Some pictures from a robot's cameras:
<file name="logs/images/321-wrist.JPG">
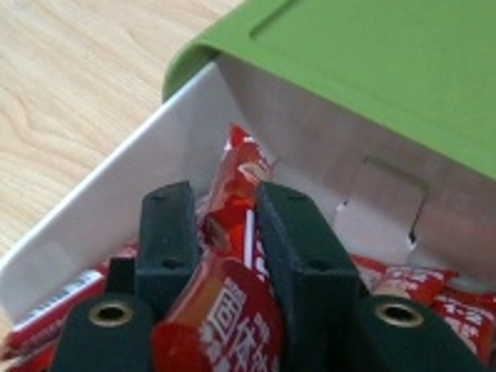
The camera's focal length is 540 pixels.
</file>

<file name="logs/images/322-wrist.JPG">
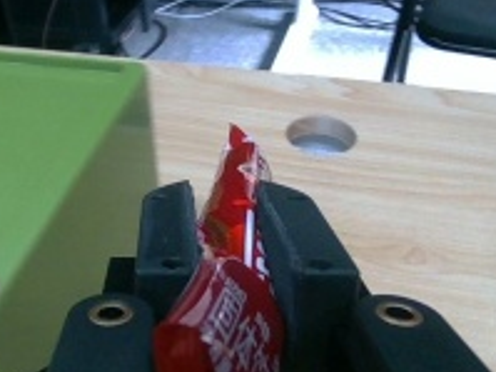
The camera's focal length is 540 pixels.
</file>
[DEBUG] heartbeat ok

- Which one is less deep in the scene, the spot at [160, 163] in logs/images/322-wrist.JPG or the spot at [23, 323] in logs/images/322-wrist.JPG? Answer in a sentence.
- Between the spot at [160, 163] in logs/images/322-wrist.JPG and the spot at [23, 323] in logs/images/322-wrist.JPG, the one closer to the camera is the spot at [23, 323] in logs/images/322-wrist.JPG.
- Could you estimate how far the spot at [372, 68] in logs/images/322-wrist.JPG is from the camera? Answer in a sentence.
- Looking through the camera, the spot at [372, 68] in logs/images/322-wrist.JPG is about 1732 millimetres away.
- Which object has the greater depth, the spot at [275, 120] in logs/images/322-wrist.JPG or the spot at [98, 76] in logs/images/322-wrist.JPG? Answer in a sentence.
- Comparing how far the spot at [275, 120] in logs/images/322-wrist.JPG and the spot at [98, 76] in logs/images/322-wrist.JPG are from the camera, the farther is the spot at [275, 120] in logs/images/322-wrist.JPG.
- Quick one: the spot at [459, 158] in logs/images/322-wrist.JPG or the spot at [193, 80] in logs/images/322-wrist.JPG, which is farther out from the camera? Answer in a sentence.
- When the spot at [193, 80] in logs/images/322-wrist.JPG and the spot at [459, 158] in logs/images/322-wrist.JPG are compared by camera distance, the farther is the spot at [193, 80] in logs/images/322-wrist.JPG.
